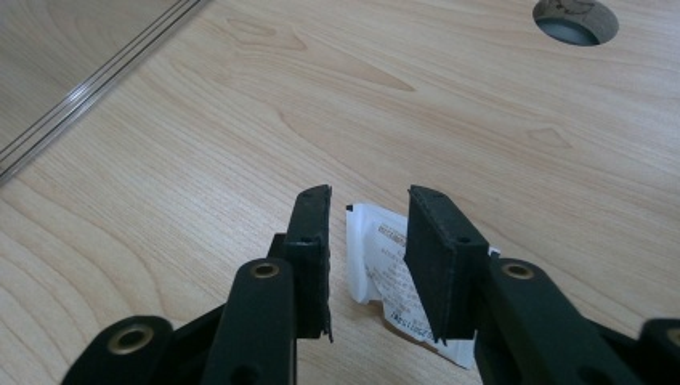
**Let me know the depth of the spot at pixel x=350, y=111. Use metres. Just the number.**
0.189

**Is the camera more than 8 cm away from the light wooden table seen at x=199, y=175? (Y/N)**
Y

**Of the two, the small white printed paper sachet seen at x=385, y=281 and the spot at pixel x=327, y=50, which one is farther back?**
spot at pixel x=327, y=50

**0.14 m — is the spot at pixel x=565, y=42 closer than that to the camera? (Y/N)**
N

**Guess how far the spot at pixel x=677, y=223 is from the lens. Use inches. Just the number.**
6.0

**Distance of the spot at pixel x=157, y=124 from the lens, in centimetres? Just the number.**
19.0

